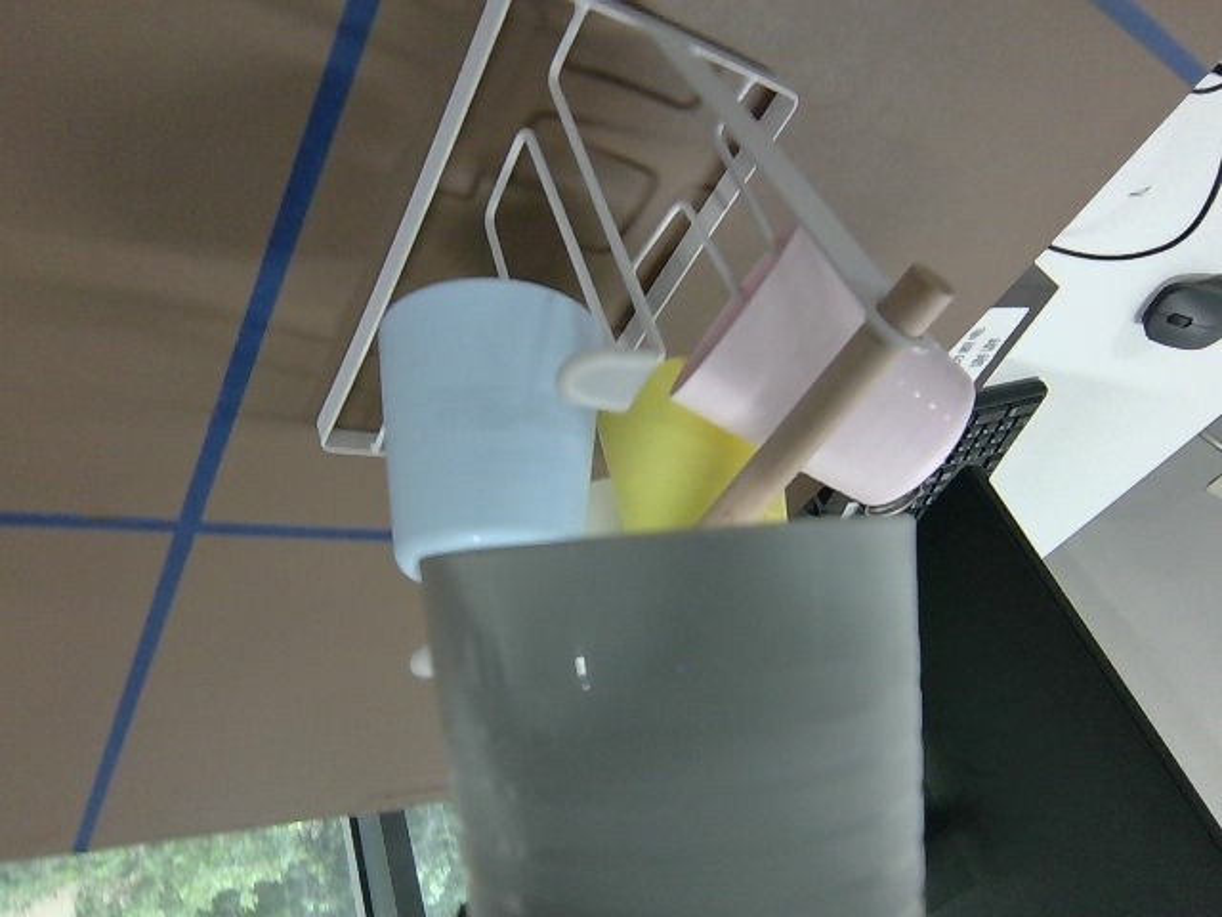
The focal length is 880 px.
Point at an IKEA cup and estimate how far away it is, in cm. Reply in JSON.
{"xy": [489, 453], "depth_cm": 25.3}
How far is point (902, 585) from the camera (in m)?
0.12
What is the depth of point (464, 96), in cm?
31.6
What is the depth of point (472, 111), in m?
0.33
